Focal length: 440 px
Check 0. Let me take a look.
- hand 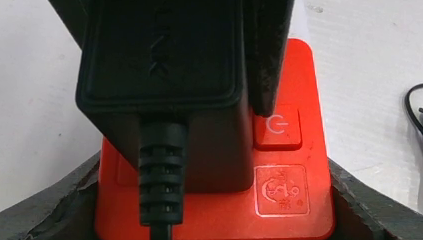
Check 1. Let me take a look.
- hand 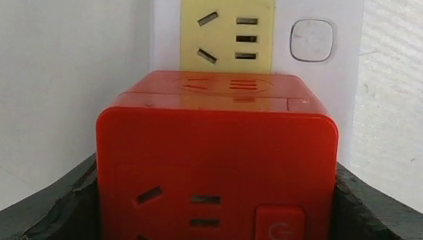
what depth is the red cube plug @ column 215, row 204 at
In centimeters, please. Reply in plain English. In camera coordinates, the red cube plug @ column 215, row 204 has a depth of 10.5 cm.
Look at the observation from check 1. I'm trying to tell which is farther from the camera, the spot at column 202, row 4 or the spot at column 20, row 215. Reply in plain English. Of the spot at column 202, row 4 and the spot at column 20, row 215, the camera is farther from the spot at column 202, row 4.
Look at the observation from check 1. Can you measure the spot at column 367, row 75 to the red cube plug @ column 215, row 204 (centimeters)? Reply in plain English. The spot at column 367, row 75 and the red cube plug @ column 215, row 204 sit about 11.1 cm from each other.
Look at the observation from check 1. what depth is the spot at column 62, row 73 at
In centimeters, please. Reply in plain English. The spot at column 62, row 73 sits 19.2 cm from the camera.
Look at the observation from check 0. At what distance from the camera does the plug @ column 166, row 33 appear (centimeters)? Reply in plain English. The camera is separated from the plug @ column 166, row 33 by 7.6 cm.
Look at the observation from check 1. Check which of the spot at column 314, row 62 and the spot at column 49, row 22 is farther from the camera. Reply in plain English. Checking the spot at column 314, row 62 against the spot at column 49, row 22, the farther from the camera turns out to be the spot at column 49, row 22.
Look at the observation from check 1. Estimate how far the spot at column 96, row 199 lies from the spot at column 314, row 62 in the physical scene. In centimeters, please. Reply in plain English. From the spot at column 314, row 62 to the spot at column 96, row 199 it is 9.0 cm.
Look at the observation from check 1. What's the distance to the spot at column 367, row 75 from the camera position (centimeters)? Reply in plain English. From the lens, the spot at column 367, row 75 is about 18.5 cm away.
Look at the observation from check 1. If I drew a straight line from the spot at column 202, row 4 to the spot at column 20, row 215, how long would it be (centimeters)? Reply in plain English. Measured point to point, the spot at column 202, row 4 and the spot at column 20, row 215 are 9.2 cm apart.
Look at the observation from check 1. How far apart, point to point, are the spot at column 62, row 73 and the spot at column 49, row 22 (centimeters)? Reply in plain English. The spot at column 62, row 73 and the spot at column 49, row 22 sit about 2.2 cm from each other.
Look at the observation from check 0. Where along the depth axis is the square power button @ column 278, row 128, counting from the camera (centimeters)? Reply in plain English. The distance between the camera and the square power button @ column 278, row 128 comes out to 11.6 cm.
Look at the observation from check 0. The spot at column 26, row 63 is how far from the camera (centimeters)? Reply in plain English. The camera sees the spot at column 26, row 63 at a depth of 23.2 cm.
